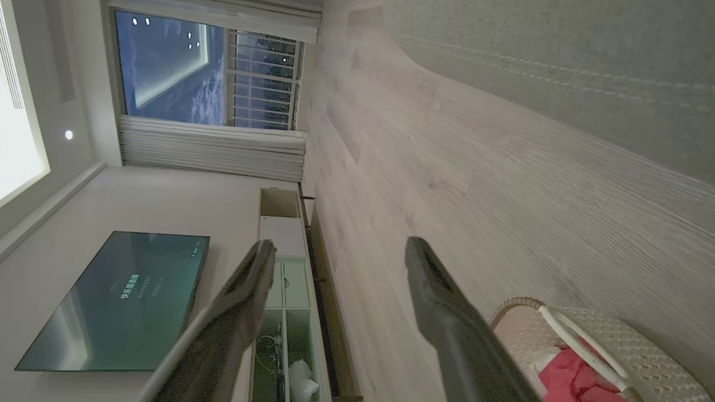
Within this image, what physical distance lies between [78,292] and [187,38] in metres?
2.758

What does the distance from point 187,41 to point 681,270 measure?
4.101 meters

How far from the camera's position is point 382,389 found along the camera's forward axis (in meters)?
1.237

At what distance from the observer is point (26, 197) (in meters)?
2.567

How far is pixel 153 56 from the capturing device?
3.339 m

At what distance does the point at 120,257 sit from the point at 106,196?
4.159 feet

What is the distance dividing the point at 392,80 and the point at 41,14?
350.2 centimetres

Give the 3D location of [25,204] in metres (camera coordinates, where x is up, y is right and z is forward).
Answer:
(-0.036, -2.841, 2.563)

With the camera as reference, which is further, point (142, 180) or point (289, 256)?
point (142, 180)

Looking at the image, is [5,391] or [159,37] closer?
[5,391]

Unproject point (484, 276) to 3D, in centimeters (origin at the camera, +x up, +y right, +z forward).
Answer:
(-16.6, 27.5, 73.5)

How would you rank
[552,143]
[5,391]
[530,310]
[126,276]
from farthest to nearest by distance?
[126,276], [5,391], [552,143], [530,310]

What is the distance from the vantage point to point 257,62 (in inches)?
141.20

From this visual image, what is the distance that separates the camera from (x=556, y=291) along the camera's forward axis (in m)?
0.561

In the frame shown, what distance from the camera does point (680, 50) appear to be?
0.108 meters

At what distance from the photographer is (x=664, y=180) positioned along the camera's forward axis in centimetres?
41.8

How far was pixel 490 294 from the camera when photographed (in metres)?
0.715

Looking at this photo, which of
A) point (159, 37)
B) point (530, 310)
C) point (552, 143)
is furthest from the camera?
point (159, 37)

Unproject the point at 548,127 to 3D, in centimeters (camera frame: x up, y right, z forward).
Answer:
(13.0, 33.6, 59.3)

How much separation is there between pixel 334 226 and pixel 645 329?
182.4cm

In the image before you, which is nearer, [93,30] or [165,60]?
[93,30]

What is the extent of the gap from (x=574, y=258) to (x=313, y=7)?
345.0 centimetres

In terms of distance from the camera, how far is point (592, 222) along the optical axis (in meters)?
0.508
